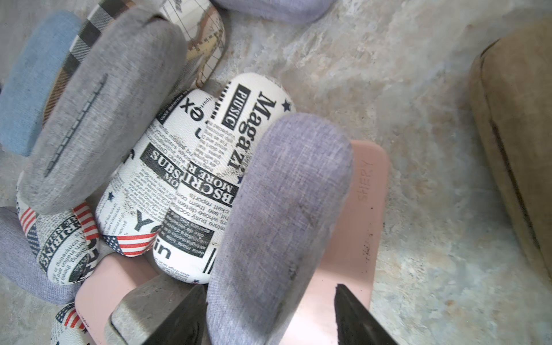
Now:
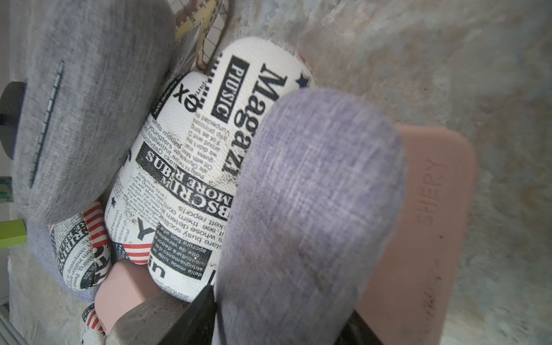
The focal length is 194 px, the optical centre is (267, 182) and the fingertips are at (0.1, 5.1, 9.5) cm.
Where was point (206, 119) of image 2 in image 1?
[217, 127]
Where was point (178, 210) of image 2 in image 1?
[189, 197]
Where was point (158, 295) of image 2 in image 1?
[157, 278]
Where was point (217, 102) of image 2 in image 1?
[226, 115]
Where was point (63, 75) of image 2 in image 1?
[105, 84]
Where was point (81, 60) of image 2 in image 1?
[123, 75]
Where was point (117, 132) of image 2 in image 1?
[131, 132]
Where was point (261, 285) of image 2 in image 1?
[270, 233]
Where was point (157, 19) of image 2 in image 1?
[179, 50]
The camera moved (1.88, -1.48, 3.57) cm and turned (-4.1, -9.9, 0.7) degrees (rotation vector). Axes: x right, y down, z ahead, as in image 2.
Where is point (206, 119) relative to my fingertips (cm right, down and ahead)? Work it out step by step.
Same point in image 1: (217, 127)
Lens distortion: small
Without the rotation = (217, 127) rotated by (4.1, 9.9, -0.7) degrees = (250, 114)
Parallax in x = 250 − 206 = 44 px
Pixels from centre = 250 − 267 = -17 px
Depth = (focal length × move right − pixels from centre × move ahead) / parallax = (194 × 1.88 − (-17) × 3.57) / 44 = (364.72 − (-60.69)) / 44 = 425.41 / 44 = 9.7 cm
Right of the camera ≈ -3.0 cm
Down from the camera ≈ -2.9 cm
Offset = (right, down, depth) − fingertips = (-3.0, -2.9, 9.7) − (0.1, 5.1, 9.5) = (-3.1, -8.0, 0.2) cm
Between the fingers? no
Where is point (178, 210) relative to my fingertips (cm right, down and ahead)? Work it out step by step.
Same point in image 1: (189, 197)
Lens distortion: small
Without the rotation = (189, 197) rotated by (4.1, 9.9, -0.7) degrees = (226, 183)
Parallax in x = 226 − 178 = 48 px
Pixels from centre = 226 − 267 = -41 px
Depth = (focal length × move right − pixels from centre × move ahead) / parallax = (194 × 1.88 − (-41) × 3.57) / 48 = (364.72 − (-146.37)) / 48 = 511.09 / 48 = 10.6 cm
Right of the camera = (x − centre x) × depth / focal length = (178 − 267) × 10.6 / 194 = -4.9 cm
Down from the camera = (y − centre y) × depth / focal length = (210 − 182) × 10.6 / 194 = 1.5 cm
Offset = (right, down, depth) − fingertips = (-4.9, 1.5, 10.6) − (0.1, 5.1, 9.5) = (-5.0, -3.6, 1.1) cm
Between the fingers? no
